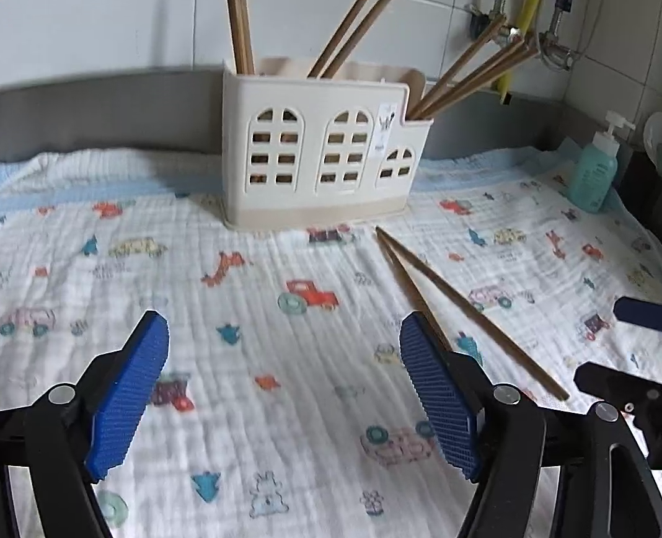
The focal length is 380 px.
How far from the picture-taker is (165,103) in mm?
351

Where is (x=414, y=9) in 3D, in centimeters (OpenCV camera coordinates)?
(11.7, -32.0, 39.4)

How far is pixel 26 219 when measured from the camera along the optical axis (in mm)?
284

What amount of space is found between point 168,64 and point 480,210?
40.0cm

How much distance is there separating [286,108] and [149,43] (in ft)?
0.661

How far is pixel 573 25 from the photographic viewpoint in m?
0.480

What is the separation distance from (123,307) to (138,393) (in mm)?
188

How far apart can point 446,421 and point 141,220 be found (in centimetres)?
31.8

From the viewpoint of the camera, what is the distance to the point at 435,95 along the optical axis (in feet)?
1.023

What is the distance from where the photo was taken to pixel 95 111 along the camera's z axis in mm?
324

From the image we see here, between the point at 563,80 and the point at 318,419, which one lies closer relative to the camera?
the point at 318,419

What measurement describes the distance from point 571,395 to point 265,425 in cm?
23.4

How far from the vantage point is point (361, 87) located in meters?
0.274

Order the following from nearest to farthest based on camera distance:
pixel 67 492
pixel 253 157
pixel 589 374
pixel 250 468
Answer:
pixel 67 492, pixel 589 374, pixel 250 468, pixel 253 157

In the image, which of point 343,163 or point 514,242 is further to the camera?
point 514,242

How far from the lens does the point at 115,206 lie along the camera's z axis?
0.327 meters

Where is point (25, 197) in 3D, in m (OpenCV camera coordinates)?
(-0.322, -0.066, 0.305)

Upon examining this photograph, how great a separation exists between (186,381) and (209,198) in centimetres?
20.6

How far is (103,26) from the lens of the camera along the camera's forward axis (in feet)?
0.931

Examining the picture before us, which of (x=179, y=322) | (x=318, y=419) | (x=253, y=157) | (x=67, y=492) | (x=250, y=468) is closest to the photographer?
(x=67, y=492)

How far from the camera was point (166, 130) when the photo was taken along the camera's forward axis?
1.218 feet

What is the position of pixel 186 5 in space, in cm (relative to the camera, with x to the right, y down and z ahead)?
(-14.5, -27.2, 30.6)

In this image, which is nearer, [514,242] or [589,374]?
[589,374]
